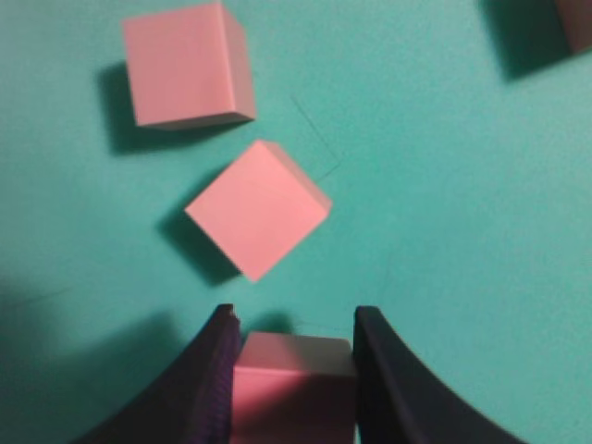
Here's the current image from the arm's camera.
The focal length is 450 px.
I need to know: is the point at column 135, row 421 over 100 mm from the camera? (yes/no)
no
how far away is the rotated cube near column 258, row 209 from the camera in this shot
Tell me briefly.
128 mm.
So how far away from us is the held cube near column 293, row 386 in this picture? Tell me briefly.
The held cube near column 293, row 386 sits about 97 mm away.
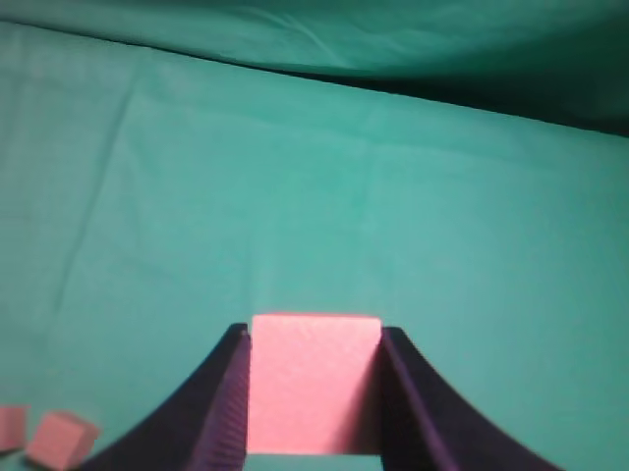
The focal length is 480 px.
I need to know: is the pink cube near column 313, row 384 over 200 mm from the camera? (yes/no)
no
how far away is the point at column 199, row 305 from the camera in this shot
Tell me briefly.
379 mm.
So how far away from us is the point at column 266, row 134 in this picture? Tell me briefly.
The point at column 266, row 134 sits about 434 mm away.
